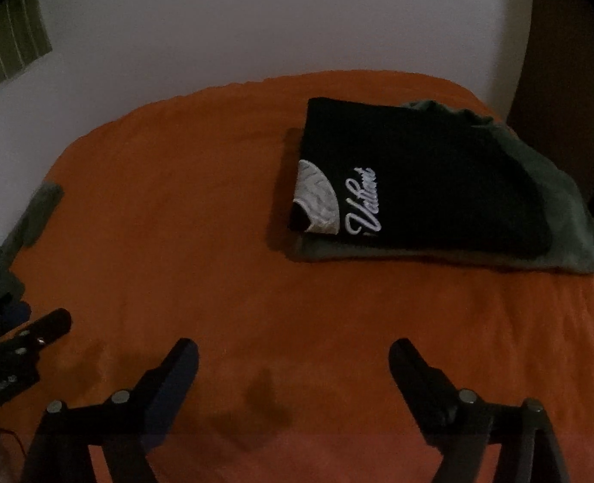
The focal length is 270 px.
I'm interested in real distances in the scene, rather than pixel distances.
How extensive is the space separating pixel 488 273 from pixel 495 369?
0.118 meters

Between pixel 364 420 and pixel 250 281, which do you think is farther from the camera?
pixel 250 281

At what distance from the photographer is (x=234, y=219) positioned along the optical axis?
0.328 metres

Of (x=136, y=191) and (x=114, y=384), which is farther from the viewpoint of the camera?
(x=136, y=191)

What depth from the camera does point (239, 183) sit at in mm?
366

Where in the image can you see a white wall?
(253, 33)

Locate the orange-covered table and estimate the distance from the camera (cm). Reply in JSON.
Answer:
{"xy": [210, 235], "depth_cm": 31.6}

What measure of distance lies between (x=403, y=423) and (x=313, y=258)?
0.192m

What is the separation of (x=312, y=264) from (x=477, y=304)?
19.6cm

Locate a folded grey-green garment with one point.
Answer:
[567, 235]

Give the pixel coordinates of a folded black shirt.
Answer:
(416, 183)

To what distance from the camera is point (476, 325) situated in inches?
8.99

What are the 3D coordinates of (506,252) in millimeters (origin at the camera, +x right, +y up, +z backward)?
(259, -6, -252)

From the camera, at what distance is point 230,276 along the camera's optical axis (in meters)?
0.281

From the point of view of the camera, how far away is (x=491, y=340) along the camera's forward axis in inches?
8.48

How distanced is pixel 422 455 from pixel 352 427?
0.077 m

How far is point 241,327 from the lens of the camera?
0.247 metres

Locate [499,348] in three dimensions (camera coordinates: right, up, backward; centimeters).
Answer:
(22.4, -11.0, -20.8)

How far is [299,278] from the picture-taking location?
27.5 centimetres

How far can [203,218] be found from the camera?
0.334 meters

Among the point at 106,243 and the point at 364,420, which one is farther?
the point at 106,243
